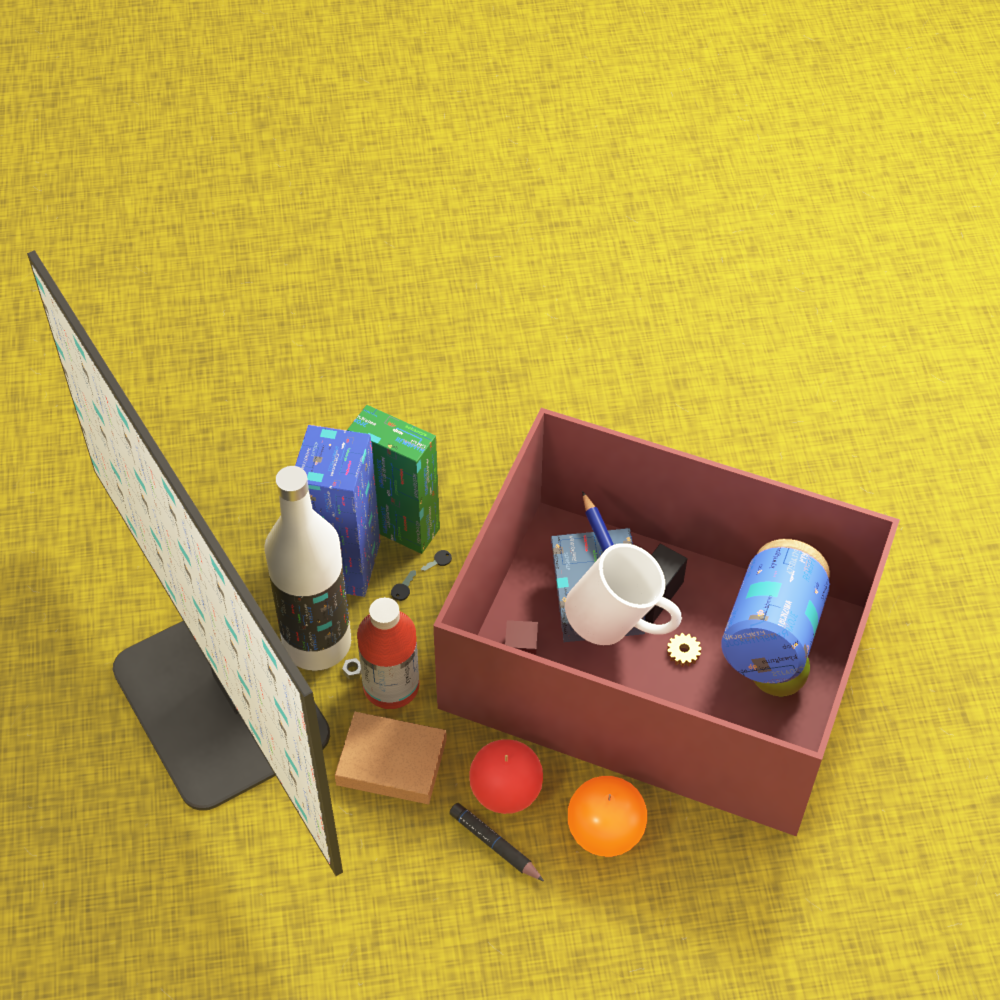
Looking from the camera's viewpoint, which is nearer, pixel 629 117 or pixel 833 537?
pixel 833 537

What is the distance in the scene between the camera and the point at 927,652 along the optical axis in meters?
1.93

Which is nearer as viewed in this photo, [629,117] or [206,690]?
[206,690]

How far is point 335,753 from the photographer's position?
185.0cm

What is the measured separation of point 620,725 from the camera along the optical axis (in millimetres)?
1757

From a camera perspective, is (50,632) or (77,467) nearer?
(50,632)

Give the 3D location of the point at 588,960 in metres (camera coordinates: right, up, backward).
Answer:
(0.087, -0.452, -1.719)

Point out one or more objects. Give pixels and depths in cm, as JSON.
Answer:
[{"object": "block", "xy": [522, 635], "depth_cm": 189.3}, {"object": "box", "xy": [344, 497], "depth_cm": 181.2}]

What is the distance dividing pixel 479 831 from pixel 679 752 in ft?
0.72

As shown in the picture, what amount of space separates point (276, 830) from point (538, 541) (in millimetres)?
451

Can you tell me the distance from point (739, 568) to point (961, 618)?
0.824ft

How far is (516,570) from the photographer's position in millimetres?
1983

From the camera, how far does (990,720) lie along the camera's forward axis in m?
1.88

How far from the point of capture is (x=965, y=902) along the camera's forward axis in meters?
1.76

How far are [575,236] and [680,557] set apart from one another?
1.816 feet

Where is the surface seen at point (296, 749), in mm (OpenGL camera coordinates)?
(-178, -219, -1534)

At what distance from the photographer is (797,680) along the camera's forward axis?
1.85 m

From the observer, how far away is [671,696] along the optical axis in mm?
1888
